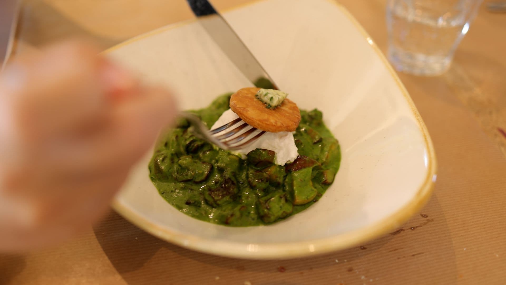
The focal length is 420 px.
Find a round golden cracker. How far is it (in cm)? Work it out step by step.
Position in the image: (264, 113)
Opposite edges: (230, 100), (298, 123)
Size in the image = √((298 - 230)² + (123 - 100)²) = 72 px
Actual size ≈ 4.9 cm
Distance from the camera = focal length · actual size / size in the image = 420 · 4.9 / 72 = 28.6 cm
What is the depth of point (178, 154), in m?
0.314
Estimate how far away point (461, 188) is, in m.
0.307
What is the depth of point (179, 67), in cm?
37.0
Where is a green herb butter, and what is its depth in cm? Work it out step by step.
Position in the image: (271, 97)
Opposite edges: (255, 95), (284, 99)
Size in the image = √((284 - 255)² + (99 - 95)²) = 29 px
Actual size ≈ 2.1 cm
Distance from the camera = focal length · actual size / size in the image = 420 · 2.1 / 29 = 30.4 cm
